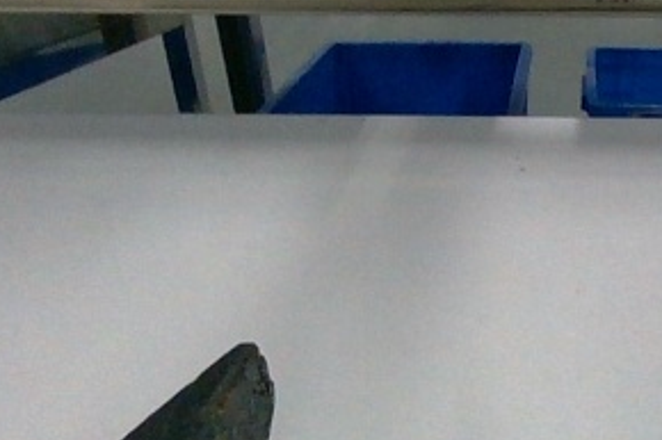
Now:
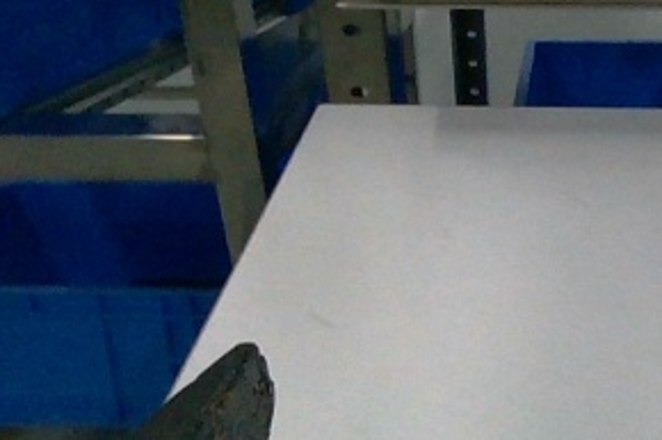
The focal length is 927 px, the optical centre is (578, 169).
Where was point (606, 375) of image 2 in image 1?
[564, 382]
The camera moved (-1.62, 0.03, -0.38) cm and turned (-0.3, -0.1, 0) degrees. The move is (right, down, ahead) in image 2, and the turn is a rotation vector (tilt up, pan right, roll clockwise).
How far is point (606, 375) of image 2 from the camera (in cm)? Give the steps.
Match in image 1: (564, 382)
Lens distortion: small
With the camera's turn undone = (564, 382) rotated by (0.3, 0.1, 0) degrees = (566, 377)
Parallax in x = 566 − 606 = -40 px
Pixels from centre = 566 − 578 = -12 px
Depth = (focal length × move right − pixels from centre × move ahead) ÷ parallax = (927 × (-1.62) − (-12) × (-0.38)) ÷ (-40) = (-1501.74 − 4.56) ÷ (-40) = -1506.3 ÷ (-40) = 37.7 cm
